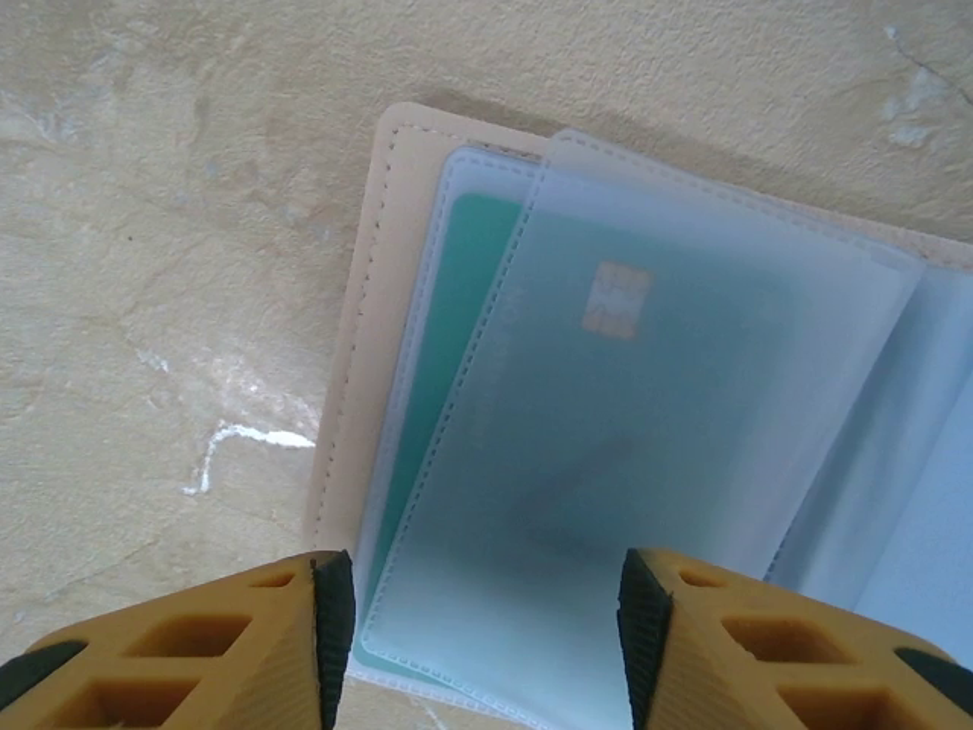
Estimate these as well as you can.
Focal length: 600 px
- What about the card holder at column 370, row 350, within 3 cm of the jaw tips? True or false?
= false
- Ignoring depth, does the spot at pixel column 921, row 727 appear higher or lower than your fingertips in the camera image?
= lower
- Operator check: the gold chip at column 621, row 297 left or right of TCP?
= right
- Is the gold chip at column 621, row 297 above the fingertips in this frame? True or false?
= true
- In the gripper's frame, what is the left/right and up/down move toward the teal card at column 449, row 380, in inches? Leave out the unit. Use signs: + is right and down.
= (-0.3, -1.0)
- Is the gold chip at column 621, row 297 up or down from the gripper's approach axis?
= up
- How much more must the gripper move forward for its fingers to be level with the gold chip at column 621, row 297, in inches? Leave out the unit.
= 0.7
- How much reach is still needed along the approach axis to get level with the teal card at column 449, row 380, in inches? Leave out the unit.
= 0.7
